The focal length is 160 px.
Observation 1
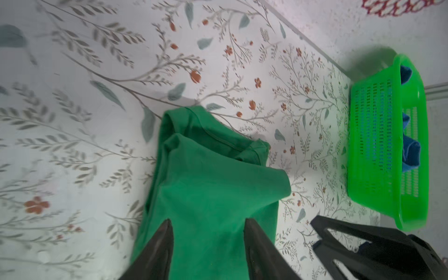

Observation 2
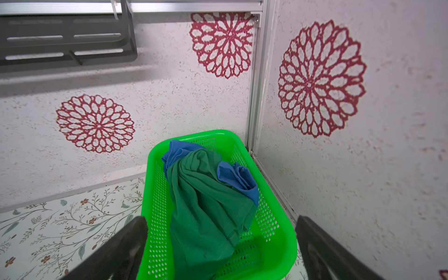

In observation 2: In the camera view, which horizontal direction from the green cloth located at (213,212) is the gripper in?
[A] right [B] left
A
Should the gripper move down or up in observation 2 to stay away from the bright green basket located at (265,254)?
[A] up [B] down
A
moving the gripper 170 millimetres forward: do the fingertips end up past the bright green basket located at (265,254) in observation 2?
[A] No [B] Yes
B
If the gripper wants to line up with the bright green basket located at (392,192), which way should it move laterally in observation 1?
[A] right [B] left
A
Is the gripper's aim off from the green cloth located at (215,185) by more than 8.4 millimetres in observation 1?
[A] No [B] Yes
B
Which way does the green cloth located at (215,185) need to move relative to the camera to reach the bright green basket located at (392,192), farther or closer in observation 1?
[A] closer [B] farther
B
